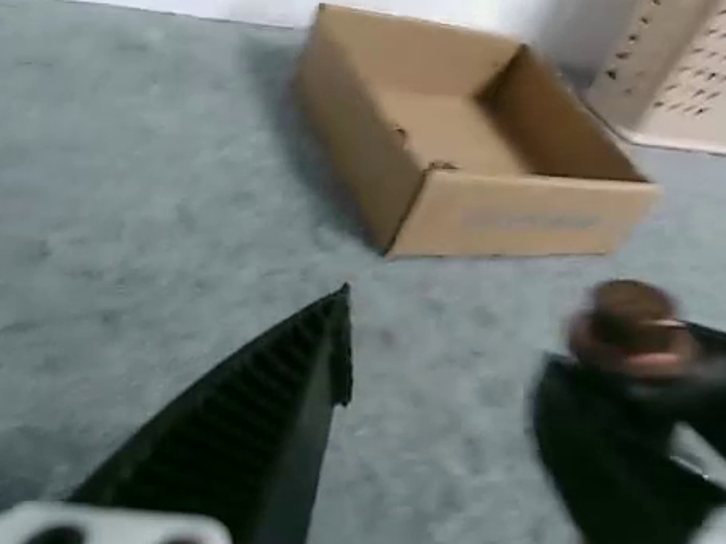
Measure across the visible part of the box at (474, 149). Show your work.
Physical span ≈ 18.5 cm
Opposite edges: (313, 122), (644, 178)
Span in the image = √((644 - 313)² + (178 - 122)²) = 336 px
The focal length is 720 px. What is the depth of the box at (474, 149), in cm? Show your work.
Distance from the camera = focal length · physical span / span in the image = 720 · 18.5 / 336 = 39.6 cm
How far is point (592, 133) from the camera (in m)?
0.425
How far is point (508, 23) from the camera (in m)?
0.610
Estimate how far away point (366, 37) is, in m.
0.445
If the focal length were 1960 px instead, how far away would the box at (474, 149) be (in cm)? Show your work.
Distance from the camera = focal length · physical span / span in the image = 1960 · 18.5 / 336 = 107.9 cm
